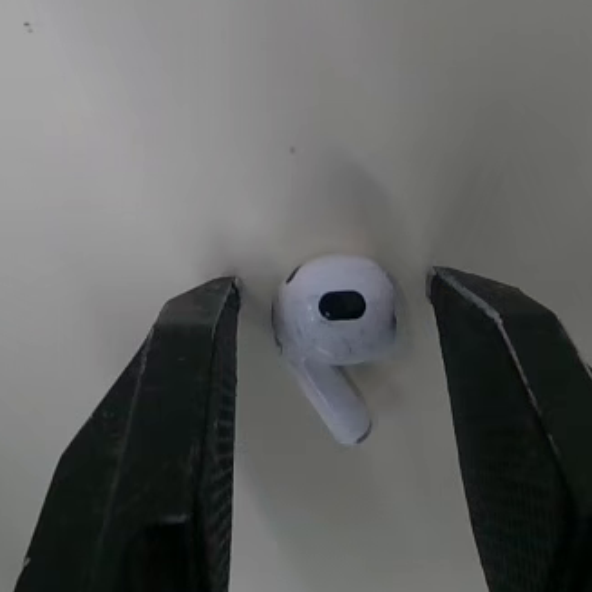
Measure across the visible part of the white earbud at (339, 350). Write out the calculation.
True size: about 1.5 cm
Edge pixels: (281, 350), (388, 350)
Apparent size = 388 - 281 = 107 px
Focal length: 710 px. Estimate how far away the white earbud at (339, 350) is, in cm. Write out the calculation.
Depth = focal length * true size / apparent size = 710 * 1.5 / 107 = 10.0 cm
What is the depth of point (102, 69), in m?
0.091
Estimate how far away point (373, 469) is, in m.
0.108
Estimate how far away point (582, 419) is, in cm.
6.5
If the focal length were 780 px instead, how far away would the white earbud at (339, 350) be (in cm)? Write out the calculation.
Depth = focal length * true size / apparent size = 780 * 1.5 / 107 = 10.9 cm
